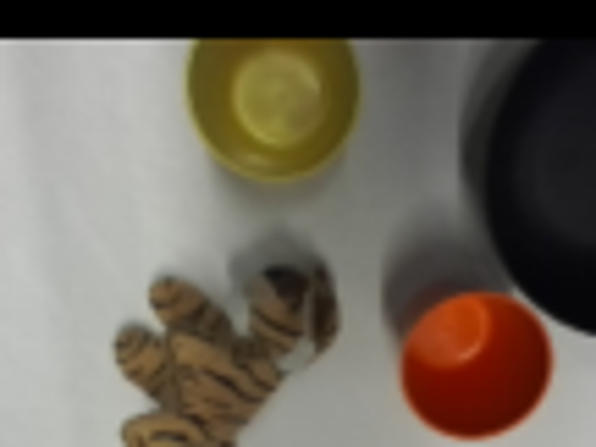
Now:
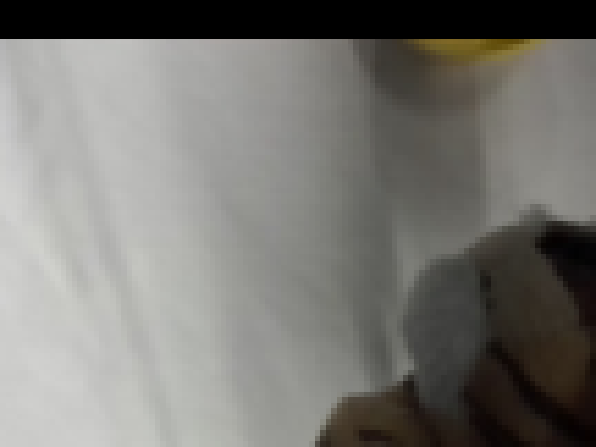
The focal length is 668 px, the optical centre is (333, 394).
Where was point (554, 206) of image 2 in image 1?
[341, 275]
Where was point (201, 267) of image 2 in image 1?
[67, 276]
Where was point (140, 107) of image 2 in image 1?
[30, 146]
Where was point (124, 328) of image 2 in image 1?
out of view
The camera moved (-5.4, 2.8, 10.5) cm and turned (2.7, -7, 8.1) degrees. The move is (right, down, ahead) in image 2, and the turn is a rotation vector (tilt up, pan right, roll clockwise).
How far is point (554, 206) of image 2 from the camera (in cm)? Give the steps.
Same point in image 1: (341, 275)
Lens distortion: small
Without the rotation = (341, 275) rotated by (-2.7, 7, -8.1) degrees = (408, 301)
Shift in x = 408 - 554 = -146 px
Pixels from centre = 408 - 333 = 75 px
Depth = (focal length * move right - pixels from centre * move ahead) / shift = (668 * (-5.4) - 75 * 10.5) / (-146) = (-3607.2 - 787.5) / (-146) = -4394.7 / (-146) = 30.1 cm
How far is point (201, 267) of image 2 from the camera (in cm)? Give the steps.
Same point in image 1: (67, 276)
Lens distortion: small
Without the rotation = (67, 276) rotated by (-2.7, 7, -8.1) degrees = (148, 343)
Shift in y = 343 - 267 = 76 px
Pixels from centre = 343 - 394 = -51 px
Depth = (focal length * move down - pixels from centre * move ahead) / shift = (668 * 2.8 - (-51) * 10.5) / 76 = (1870.4 - (-535.5)) / 76 = 2405.9 / 76 = 31.7 cm
